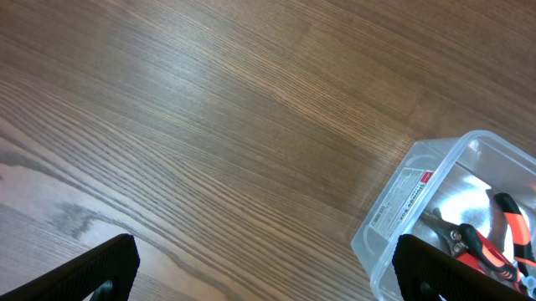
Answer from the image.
- Is the white printed label @ (412, 180) rightward of where the gripper currently is? Write 1 for yes and 0 for no.
- 1
- What's the distance to the white printed label @ (412, 180) from the camera position?
- 0.28 m
